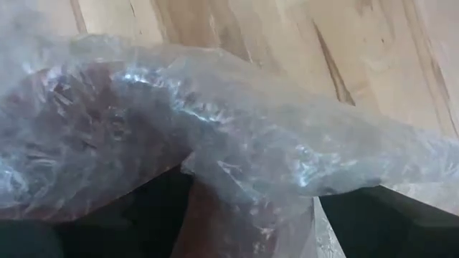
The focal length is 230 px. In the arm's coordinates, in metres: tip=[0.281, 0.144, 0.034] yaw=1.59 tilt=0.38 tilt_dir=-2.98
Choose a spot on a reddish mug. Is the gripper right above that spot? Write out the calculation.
Reddish mug: at (79, 143)
Going straight down, the gripper lands at: (252, 169)
Error right in the picture ≈ -0.083 m
Error up in the picture ≈ 0.012 m
Picture right, in the arm's axes = (cos(yaw), sin(yaw)) = (cos(1.59), sin(1.59)) = (-0.019, 1.000)
Picture up, in the arm's axes = (-sin(yaw), cos(yaw)) = (-1.000, -0.019)
Move = error right · picture right + error up · picture up = -0.083 · (-0.019, 1.000) + 0.012 · (-1.000, -0.019) = (-0.010, -0.083) m
Target = tip + move = (0.281, 0.144) + (-0.010, -0.083) = (0.271, 0.061) m
Distance to move = √((-0.010)² + (-0.083)²) = 0.084 m
Lined up (within 0.02 m)? 0.084 ≥ 0.02, so no
